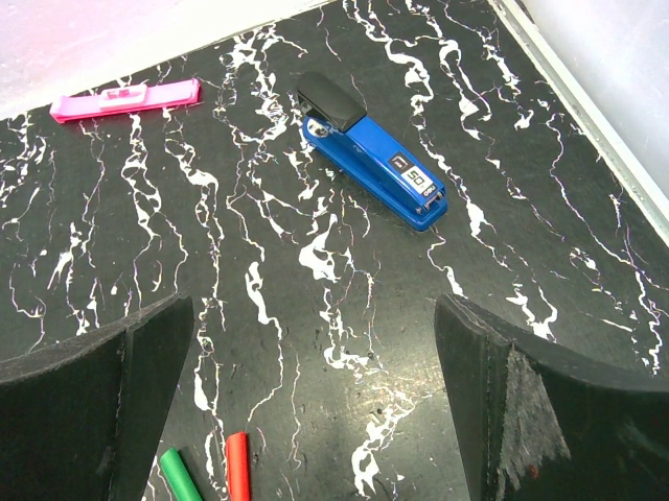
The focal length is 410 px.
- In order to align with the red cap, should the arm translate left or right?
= left
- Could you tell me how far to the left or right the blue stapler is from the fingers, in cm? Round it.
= right by 4
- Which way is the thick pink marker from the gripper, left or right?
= left
